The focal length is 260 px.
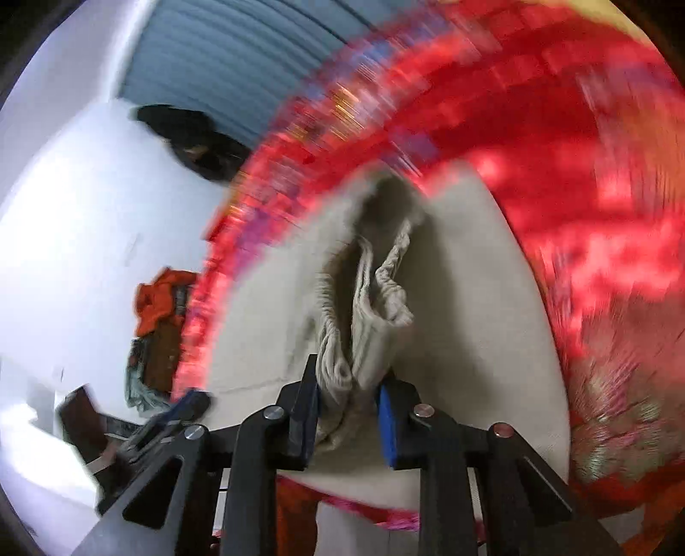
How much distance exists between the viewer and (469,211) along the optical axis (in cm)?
15.0

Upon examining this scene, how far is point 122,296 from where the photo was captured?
1502mm

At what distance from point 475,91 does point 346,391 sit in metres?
0.31

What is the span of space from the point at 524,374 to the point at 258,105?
2.79m

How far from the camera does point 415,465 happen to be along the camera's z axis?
0.06 meters

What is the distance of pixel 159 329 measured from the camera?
1.38m

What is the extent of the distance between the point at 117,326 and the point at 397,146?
2100 millimetres

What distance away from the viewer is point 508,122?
0.15 meters

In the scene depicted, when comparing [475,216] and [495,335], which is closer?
[495,335]

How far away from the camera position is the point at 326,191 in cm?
33.6

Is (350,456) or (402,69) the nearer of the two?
(350,456)

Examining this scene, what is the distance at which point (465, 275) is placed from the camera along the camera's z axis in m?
0.14

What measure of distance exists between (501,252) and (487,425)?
0.09m

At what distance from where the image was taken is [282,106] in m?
2.03

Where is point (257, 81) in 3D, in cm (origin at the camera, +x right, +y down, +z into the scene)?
(-75.4, -192.6, 175.9)

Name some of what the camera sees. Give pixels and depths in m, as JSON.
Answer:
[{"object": "waistband", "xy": [364, 325], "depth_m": 0.097}]

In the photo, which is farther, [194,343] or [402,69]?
[194,343]

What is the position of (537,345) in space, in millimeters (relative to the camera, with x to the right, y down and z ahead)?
(92, 25, 95)
